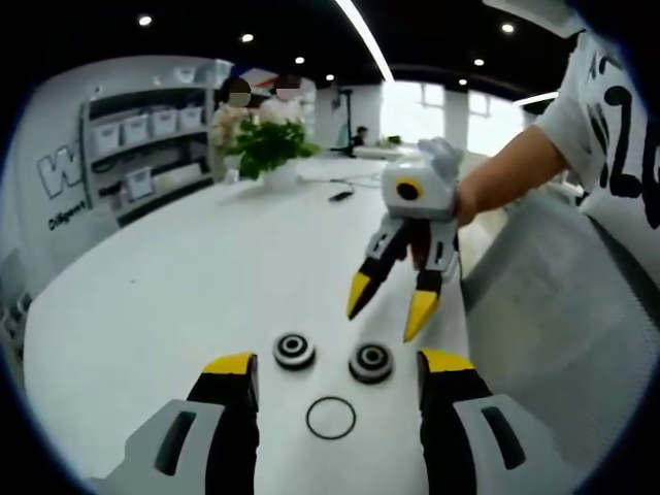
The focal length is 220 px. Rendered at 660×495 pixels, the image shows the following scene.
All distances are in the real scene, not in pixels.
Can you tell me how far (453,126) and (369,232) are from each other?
4980mm

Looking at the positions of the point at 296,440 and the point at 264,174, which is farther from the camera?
the point at 264,174

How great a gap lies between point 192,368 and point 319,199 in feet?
1.982

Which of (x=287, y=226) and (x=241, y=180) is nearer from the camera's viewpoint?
(x=287, y=226)

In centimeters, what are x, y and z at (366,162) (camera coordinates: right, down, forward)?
(23.7, -69.1, 154.9)

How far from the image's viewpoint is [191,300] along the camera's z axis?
281 mm

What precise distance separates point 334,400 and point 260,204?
0.635 meters

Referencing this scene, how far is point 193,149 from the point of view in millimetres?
2115

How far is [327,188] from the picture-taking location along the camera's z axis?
0.829 metres

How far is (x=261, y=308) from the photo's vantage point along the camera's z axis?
27.4cm

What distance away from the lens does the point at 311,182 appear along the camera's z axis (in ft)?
3.112

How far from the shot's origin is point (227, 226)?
0.531 m

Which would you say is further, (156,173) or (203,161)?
(203,161)

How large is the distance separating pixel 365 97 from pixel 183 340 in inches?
212.25

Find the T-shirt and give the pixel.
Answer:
(608, 124)

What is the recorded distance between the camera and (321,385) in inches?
7.21

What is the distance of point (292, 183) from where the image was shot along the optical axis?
2.722 feet

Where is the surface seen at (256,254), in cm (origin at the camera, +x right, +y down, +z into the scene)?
(-14.9, 0.0, 39.8)
